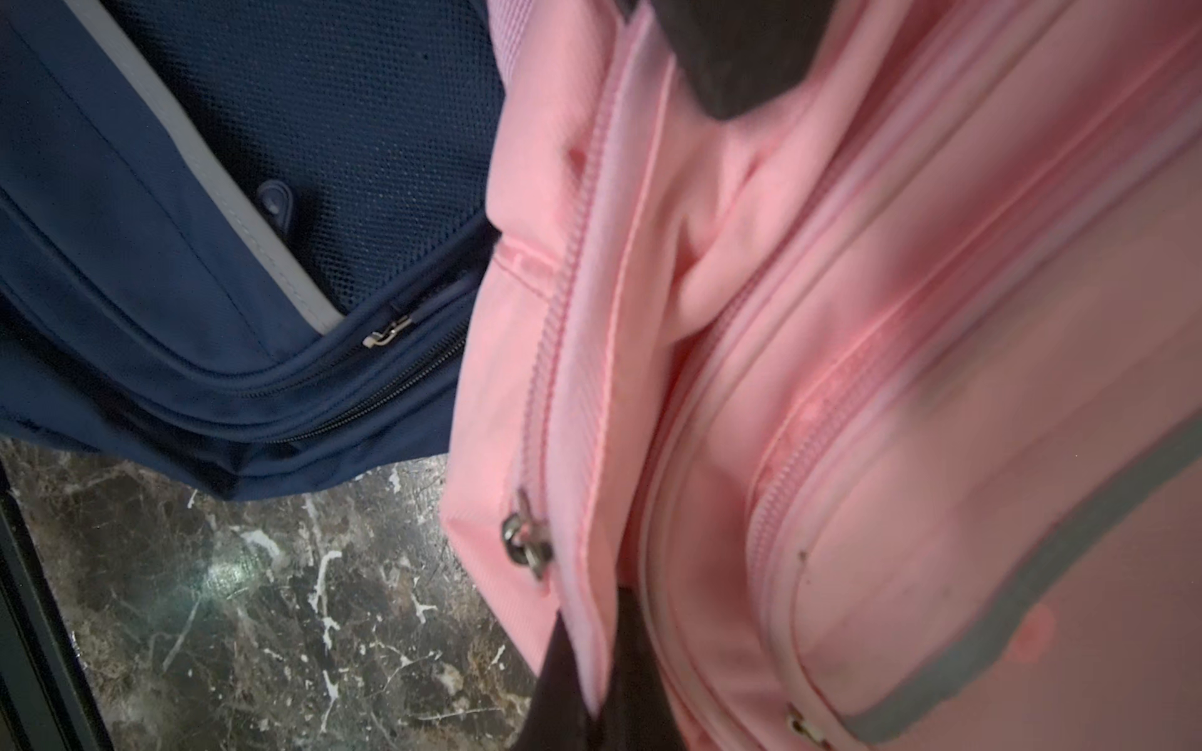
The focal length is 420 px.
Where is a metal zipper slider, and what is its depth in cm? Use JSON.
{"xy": [377, 337], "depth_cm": 14.4}
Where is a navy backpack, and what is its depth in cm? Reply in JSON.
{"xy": [248, 233], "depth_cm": 13.5}
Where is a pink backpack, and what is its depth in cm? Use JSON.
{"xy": [828, 405], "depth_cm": 7.6}
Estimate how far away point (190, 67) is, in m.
0.139
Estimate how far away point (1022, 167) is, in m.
0.062
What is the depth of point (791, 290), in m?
0.069
